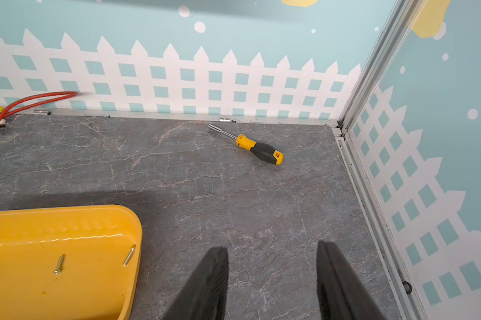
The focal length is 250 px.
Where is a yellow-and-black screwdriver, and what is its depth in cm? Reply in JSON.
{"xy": [264, 151], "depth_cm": 53.1}
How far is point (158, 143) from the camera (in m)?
0.523
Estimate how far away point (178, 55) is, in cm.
52.8
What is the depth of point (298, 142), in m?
0.606
